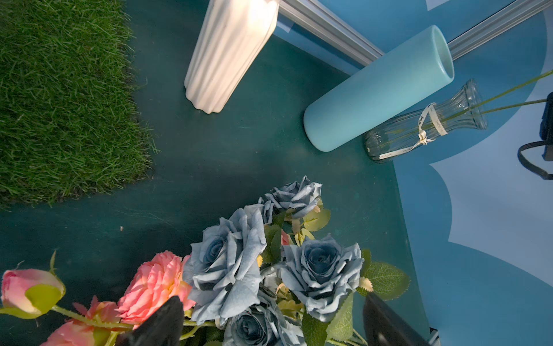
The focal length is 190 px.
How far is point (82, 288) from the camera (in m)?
0.175
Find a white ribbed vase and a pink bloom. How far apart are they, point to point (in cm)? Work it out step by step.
White ribbed vase: pixel (239, 25), depth ≈ 15.4 cm
Pink bloom: pixel (158, 282), depth ≈ 16.2 cm
Gap in the image plane ≈ 20.7 cm
Depth gap = 16.2 − 15.4 = 0.8 cm
Total distance = √(gap in the image plane² + depth gap²) = √(20.7² + 0.8²) = 20.7 cm
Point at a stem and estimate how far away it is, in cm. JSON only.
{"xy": [70, 314], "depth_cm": 14.9}
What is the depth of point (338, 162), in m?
0.427
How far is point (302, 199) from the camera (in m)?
0.239
